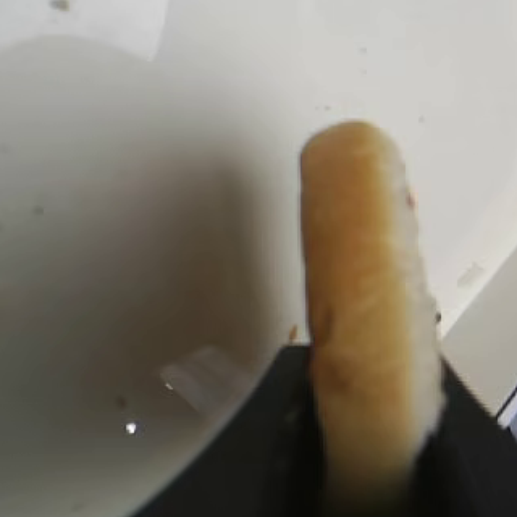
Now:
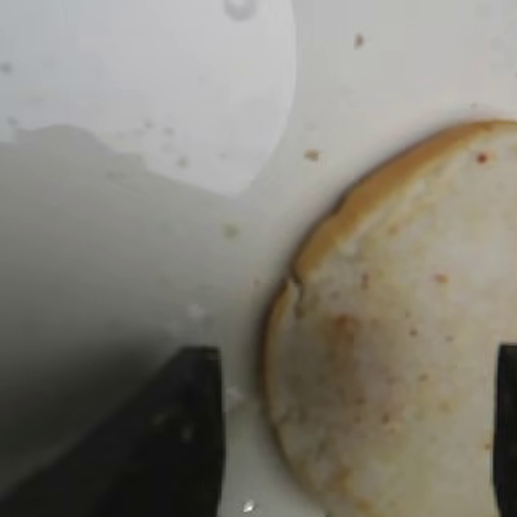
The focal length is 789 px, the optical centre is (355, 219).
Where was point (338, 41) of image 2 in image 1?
out of view
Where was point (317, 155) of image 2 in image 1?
[70, 6]
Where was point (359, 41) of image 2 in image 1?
out of view
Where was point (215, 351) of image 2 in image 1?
on the gripper
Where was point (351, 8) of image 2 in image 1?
out of view
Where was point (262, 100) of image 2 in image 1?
out of view
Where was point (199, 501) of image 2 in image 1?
on the gripper
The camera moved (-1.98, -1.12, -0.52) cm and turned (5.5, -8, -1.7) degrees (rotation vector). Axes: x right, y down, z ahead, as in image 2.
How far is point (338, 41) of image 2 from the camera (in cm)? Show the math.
Match in image 1: out of view, so can't triangulate
Depth by eye: about 13.8 cm
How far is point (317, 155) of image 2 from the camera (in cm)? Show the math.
Match in image 1: (70, 6)
Lens distortion: small
With the camera's turn undone = (70, 6) rotated by (-5.5, 8, 1.7) degrees = (199, 86)
Parallax in x = 199 - 317 = -118 px
Pixels from centre = 199 - 355 = -156 px
Depth = (focal length * move right - pixels from centre * move ahead) / parallax = (789 * (-1.98) - (-156) * (-0.52)) / (-118) = (-1562.22 - 81.12) / (-118) = -1643.34 / (-118) = 13.9 cm
